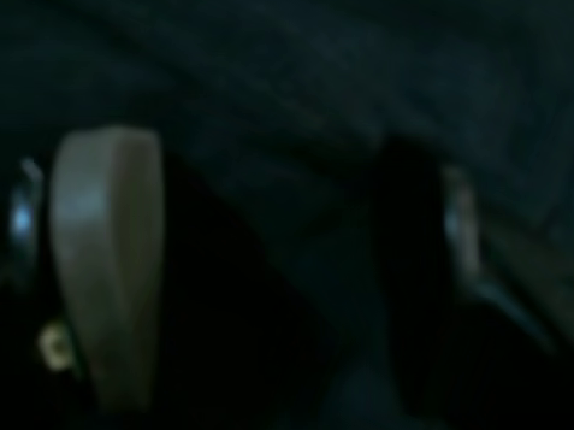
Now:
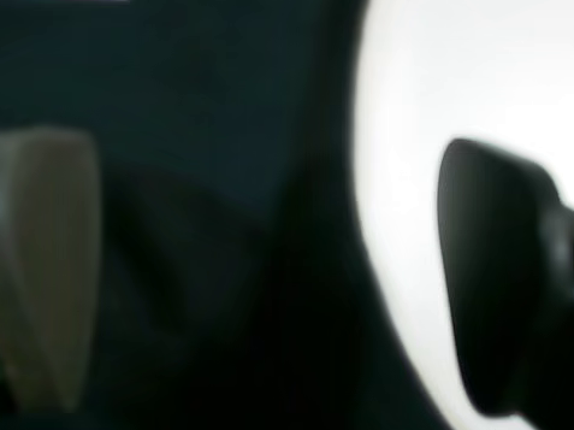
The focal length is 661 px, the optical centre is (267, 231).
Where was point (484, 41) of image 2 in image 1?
out of view
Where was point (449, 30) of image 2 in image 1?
out of view
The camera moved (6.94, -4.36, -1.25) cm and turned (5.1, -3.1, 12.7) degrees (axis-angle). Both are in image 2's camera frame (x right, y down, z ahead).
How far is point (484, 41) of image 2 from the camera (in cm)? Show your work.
Same point in image 1: out of view, so can't triangulate
Depth ~ 14.2 cm
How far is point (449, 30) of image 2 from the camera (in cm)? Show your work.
Same point in image 1: out of view, so can't triangulate
Depth ~ 14.2 cm
